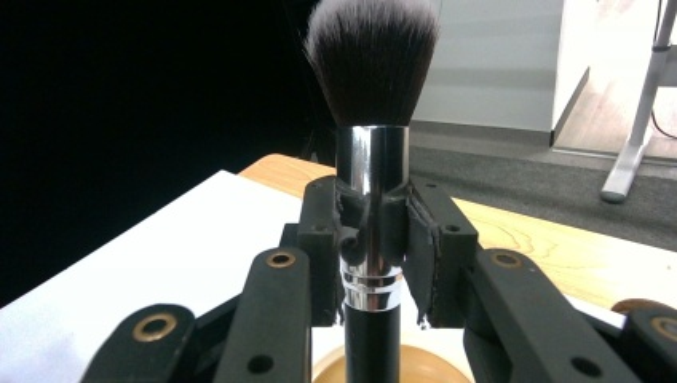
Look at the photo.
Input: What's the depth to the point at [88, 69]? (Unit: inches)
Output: approx. 32.8 in
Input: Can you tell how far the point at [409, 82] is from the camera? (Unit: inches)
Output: approx. 3.6 in
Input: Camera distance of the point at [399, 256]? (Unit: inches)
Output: approx. 3.7 in
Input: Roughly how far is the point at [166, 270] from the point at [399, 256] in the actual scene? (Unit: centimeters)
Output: approx. 37.1 cm
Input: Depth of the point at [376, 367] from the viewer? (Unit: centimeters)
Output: approx. 9.8 cm
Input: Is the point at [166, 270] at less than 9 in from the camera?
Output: nope
